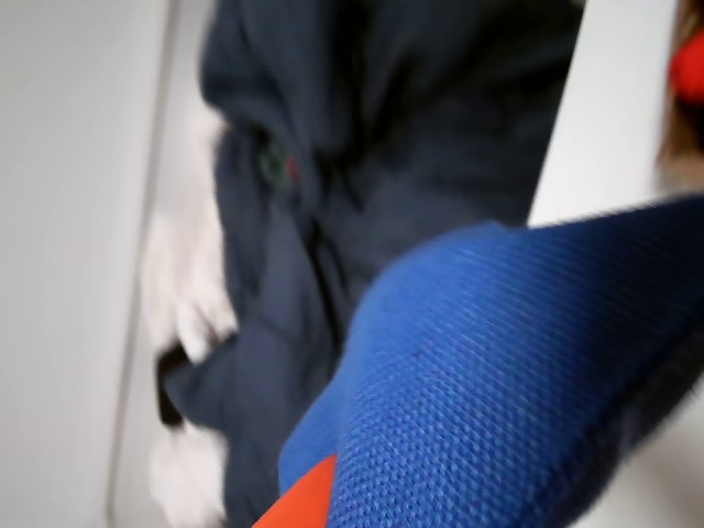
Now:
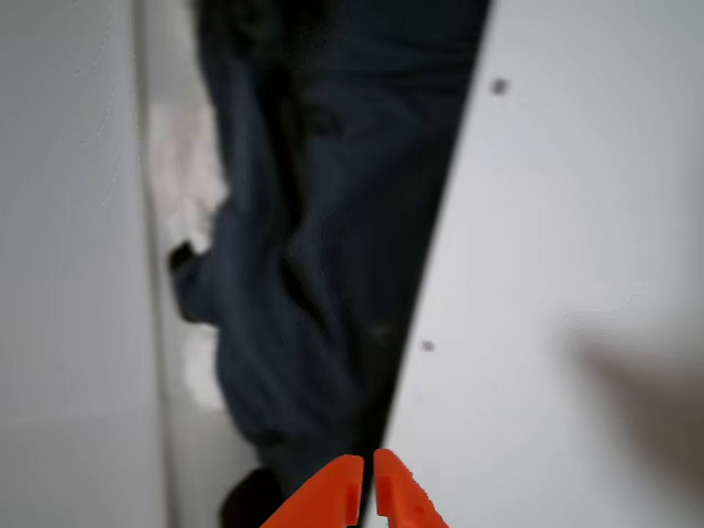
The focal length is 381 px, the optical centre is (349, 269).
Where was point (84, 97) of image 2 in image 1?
[93, 207]
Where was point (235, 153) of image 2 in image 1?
[281, 275]
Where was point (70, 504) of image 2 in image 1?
out of view
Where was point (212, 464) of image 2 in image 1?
out of view
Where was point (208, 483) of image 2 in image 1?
out of view
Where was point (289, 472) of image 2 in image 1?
out of view
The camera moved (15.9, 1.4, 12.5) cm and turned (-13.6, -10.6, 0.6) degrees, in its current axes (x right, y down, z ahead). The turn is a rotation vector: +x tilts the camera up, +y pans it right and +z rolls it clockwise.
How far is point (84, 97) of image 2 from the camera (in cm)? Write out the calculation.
In image 1: (93, 207)
Lens distortion: small
Corrected for the turn = (93, 207) rotated by (13.6, 10.6, -0.6) degrees = (172, 122)
Disparity in x = 172 - 84 = 88 px
Pixels from centre = 172 - 349 = -177 px
Depth = (focal length * move right - pixels from centre * move ahead) / disparity = (381 * 15.9 - (-177) * 12.5) / 88 = (6057.9 - (-2212.5)) / 88 = 8270.4 / 88 = 94.0 cm
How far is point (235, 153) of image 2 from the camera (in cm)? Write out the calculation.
In image 1: (281, 275)
Lens distortion: small
Corrected for the turn = (281, 275) rotated by (13.6, 10.6, -0.6) degrees = (351, 184)
Disparity in x = 351 - 235 = 116 px
Pixels from centre = 351 - 349 = 2 px
Depth = (focal length * move right - pixels from centre * move ahead) / disparity = (381 * 15.9 - 2 * 12.5) / 116 = (6057.9 - 25) / 116 = 6032.9 / 116 = 52.0 cm
